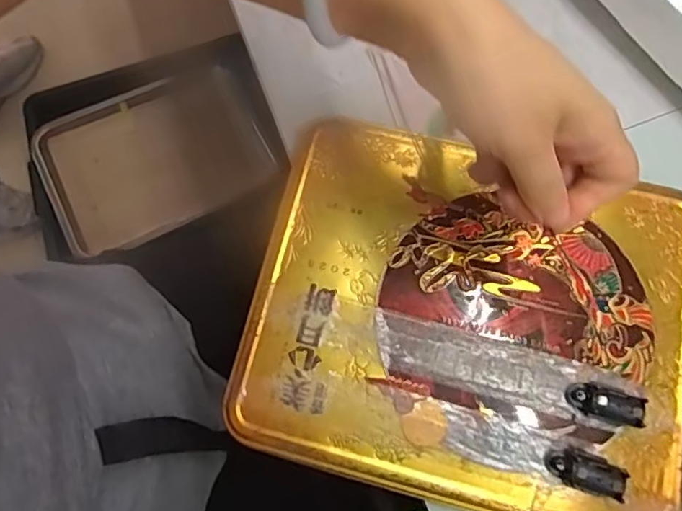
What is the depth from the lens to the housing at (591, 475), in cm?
27.1
